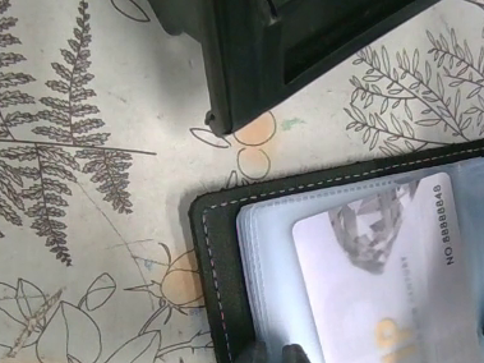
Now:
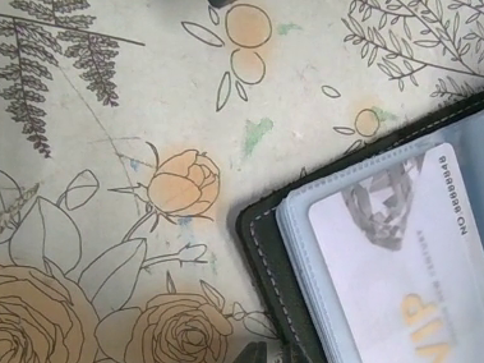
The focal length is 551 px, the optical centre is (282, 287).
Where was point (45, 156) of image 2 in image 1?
[66, 265]
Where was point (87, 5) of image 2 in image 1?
[102, 124]
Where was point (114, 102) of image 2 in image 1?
[128, 210]
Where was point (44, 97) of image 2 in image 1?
[64, 212]
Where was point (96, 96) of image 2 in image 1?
[112, 206]
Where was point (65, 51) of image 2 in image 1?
[83, 168]
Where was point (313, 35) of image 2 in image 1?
[316, 127]
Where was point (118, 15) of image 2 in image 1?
[131, 130]
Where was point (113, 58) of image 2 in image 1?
[126, 169]
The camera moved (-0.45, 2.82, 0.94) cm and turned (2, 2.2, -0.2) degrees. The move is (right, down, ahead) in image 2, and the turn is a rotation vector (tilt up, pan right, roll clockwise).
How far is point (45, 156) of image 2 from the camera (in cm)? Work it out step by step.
Same point in image 1: (66, 265)
Lens distortion: small
Corrected for the turn = (66, 265) rotated by (-2, -2.2, 0.2) degrees = (41, 283)
Shift in y = 283 - 156 = 127 px
Pixels from centre = 283 - 287 = -4 px
Depth = (focal length · move down - pixels from centre · move ahead) / shift = (551 · 2.82 - (-4) · 0.94) / 127 = (1553.82 - (-3.76)) / 127 = 1557.58 / 127 = 12.3 cm
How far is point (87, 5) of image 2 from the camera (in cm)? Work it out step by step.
Same point in image 1: (102, 124)
Lens distortion: small
Corrected for the turn = (102, 124) rotated by (-2, -2.2, 0.2) degrees = (81, 142)
Shift in y = 142 - 5 = 137 px
Pixels from centre = 142 - 287 = -145 px
Depth = (focal length · move down - pixels from centre · move ahead) / shift = (551 · 2.82 - (-145) · 0.94) / 137 = (1553.82 - (-136.3)) / 137 = 1690.12 / 137 = 12.3 cm
